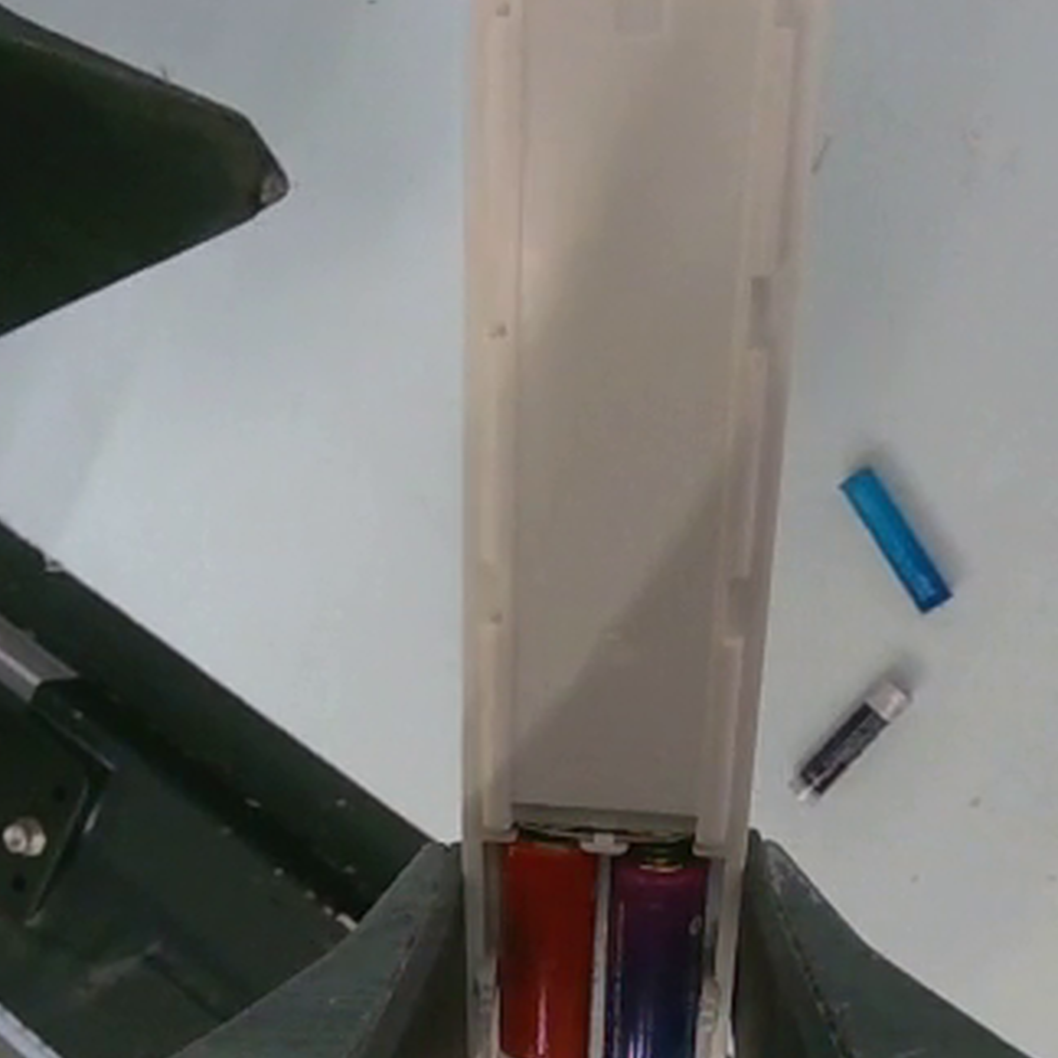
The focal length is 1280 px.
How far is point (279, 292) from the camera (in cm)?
41.5
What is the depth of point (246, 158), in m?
0.190
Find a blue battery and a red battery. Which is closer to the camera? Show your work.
Blue battery: pixel (866, 491), depth: about 35.3 cm
Red battery: pixel (553, 876), depth: about 13.2 cm
Compare the depths: 13.2 < 35.3
Answer: red battery
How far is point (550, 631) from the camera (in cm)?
12.5
